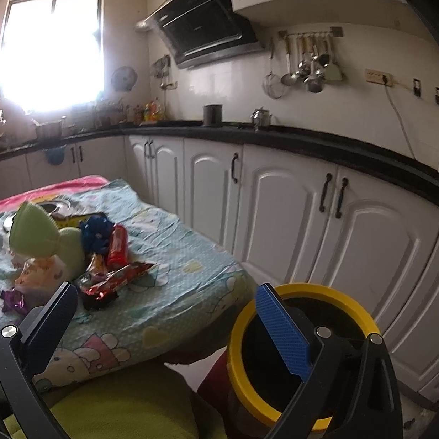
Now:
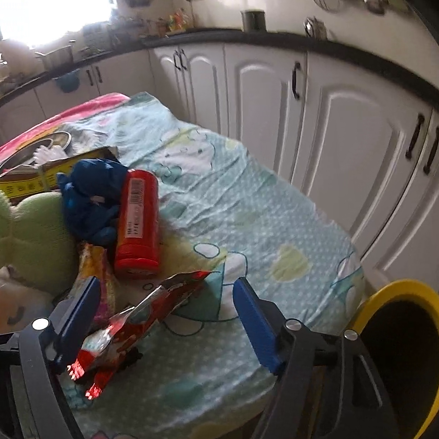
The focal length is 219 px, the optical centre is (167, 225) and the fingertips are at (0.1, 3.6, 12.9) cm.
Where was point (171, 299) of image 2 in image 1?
[134, 272]
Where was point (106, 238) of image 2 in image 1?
[103, 251]
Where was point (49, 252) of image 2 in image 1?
[74, 254]
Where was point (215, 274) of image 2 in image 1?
[154, 270]
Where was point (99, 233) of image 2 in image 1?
[99, 249]
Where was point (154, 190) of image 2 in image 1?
[126, 235]
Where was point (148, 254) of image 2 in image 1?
[123, 258]
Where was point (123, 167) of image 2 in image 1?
[111, 223]
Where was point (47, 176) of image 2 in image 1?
[70, 221]
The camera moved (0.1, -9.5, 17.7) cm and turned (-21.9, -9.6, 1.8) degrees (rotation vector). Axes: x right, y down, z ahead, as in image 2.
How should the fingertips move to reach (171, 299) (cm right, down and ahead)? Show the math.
Same point in image 1: (134, 272)
Lens distortion: small
With the camera's turn undone = (134, 272) rotated by (21.9, 9.6, -1.8) degrees = (172, 187)
Disparity in y = 187 - 299 = -112 px
Pixels from centre = 187 - 225 = -38 px
Depth = (focal length * move down - pixels from centre * move ahead) / disparity = (219 * (-9.5) - (-38) * 17.7) / (-112) = (-2080.5 - (-672.6)) / (-112) = -1407.9 / (-112) = 12.6 cm
Right of the camera ≈ 0.3 cm
Down from the camera ≈ 4.5 cm
Offset = (right, down, depth) - fingertips = (0.3, 4.5, 12.6) - (0.1, 3.6, 12.9) = (0.2, 0.9, -0.3) cm
If I closed now, would that point be between the fingertips? yes
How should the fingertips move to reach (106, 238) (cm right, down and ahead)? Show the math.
Same point in image 1: (103, 251)
Lens distortion: small
With the camera's turn undone = (103, 251) rotated by (21.9, 9.6, -1.8) degrees = (140, 168)
Disparity in y = 168 - 238 = -70 px
Pixels from centre = 168 - 225 = -57 px
Depth = (focal length * move down - pixels from centre * move ahead) / disparity = (219 * (-9.5) - (-57) * 17.7) / (-70) = (-2080.5 - (-1008.9)) / (-70) = -1071.6 / (-70) = 15.3 cm
Right of the camera ≈ -4.4 cm
Down from the camera ≈ 1.0 cm
Offset = (right, down, depth) - fingertips = (-4.4, 1.0, 15.3) - (0.1, 3.6, 12.9) = (-4.5, -2.6, 2.4) cm
If I closed now, would that point be between the fingertips? no
